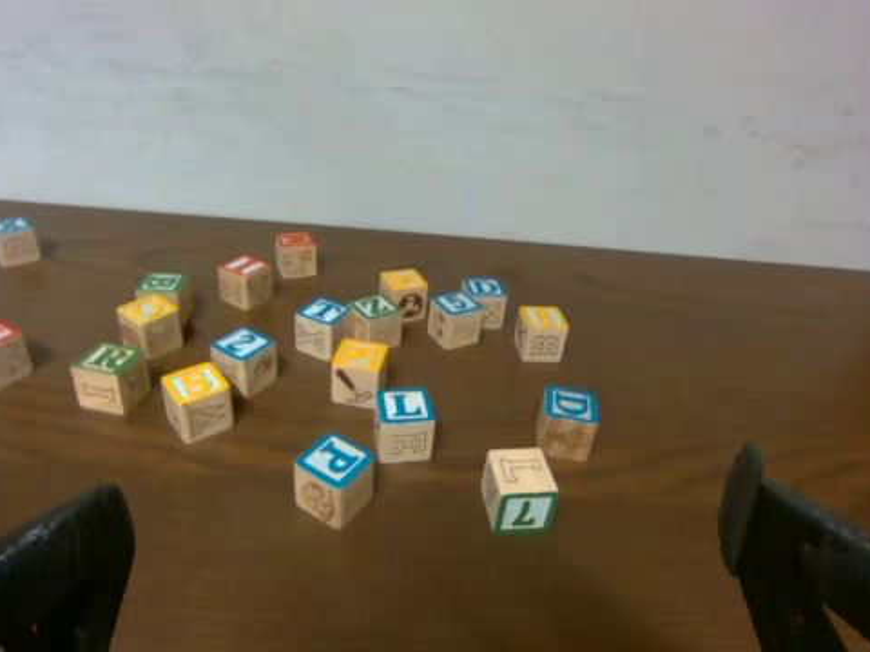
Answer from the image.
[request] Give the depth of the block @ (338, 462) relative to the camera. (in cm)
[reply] The block @ (338, 462) sits about 28.6 cm away.
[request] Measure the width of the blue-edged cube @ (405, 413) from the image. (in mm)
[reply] Probably around 33 mm.
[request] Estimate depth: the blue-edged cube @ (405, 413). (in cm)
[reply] Maybe 32.3 cm.
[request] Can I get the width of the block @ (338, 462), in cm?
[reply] It's about 4.4 cm across.
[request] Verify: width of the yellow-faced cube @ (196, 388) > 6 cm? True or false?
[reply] false
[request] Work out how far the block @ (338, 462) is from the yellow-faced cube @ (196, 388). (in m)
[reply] Just about 0.101 m.
